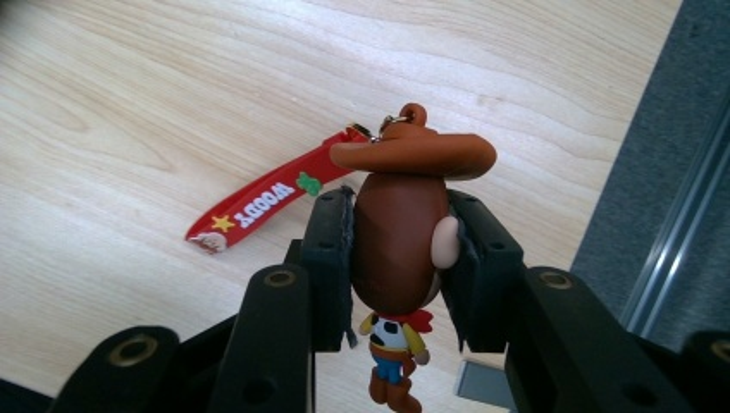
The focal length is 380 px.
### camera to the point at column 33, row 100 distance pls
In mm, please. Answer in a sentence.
The point at column 33, row 100 sits about 193 mm away.

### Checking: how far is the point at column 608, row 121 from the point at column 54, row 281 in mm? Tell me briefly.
Just about 321 mm.

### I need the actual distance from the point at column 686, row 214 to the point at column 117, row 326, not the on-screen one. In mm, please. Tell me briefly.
About 1184 mm.

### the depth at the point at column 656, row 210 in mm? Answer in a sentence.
The depth is 919 mm.

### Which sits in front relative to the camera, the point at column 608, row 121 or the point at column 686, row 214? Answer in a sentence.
That's the point at column 608, row 121.

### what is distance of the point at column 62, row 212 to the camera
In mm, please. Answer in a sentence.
It's about 194 mm away.

